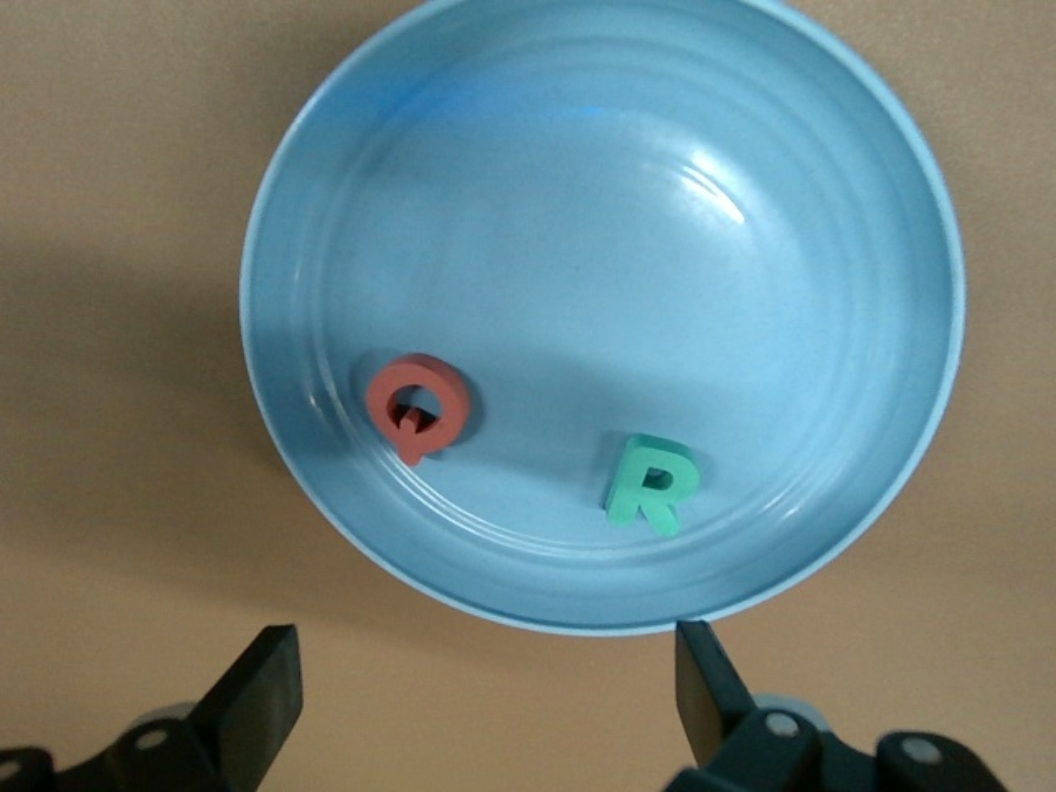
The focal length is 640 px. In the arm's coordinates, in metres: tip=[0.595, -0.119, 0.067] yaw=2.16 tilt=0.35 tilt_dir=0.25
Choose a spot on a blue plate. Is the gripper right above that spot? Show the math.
Blue plate: at (662, 218)
Where the gripper would land: (520, 489)
Gap right in the image ≈ 0.042 m
Gap up in the image ≈ 0.092 m
Image right, in the arm's axes = (cos(yaw), sin(yaw)) = (cos(2.16), sin(2.16)) = (-0.556, 0.831)
Image up, in the arm's axes = (-sin(yaw), cos(yaw)) = (-0.831, -0.556)
Move = gap right · image right + gap up · image up = 0.042 · (-0.556, 0.831) + 0.092 · (-0.831, -0.556) = (-0.100, -0.016) m
New position = tip + move = (0.595, -0.119) + (-0.100, -0.016) = (0.495, -0.135) m
Distance to move = √((-0.100)² + (-0.016)²) = 0.101 m
Lined up (within 0.02 m)? 0.101 ≥ 0.02, so no
